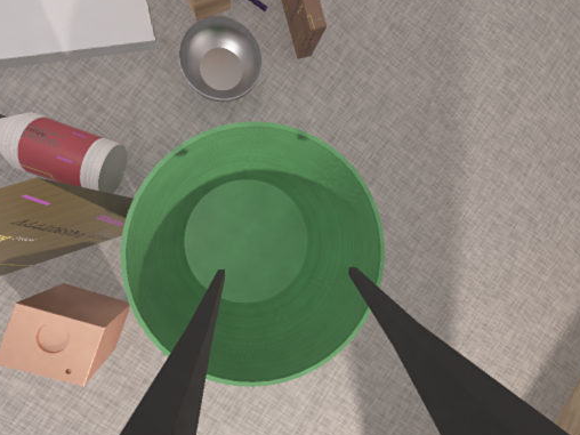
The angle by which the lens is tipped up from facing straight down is 13 deg.
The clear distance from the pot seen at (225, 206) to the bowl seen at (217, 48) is 6.4 centimetres.
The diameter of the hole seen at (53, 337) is 2.5 centimetres.
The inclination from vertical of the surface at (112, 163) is 0 deg.
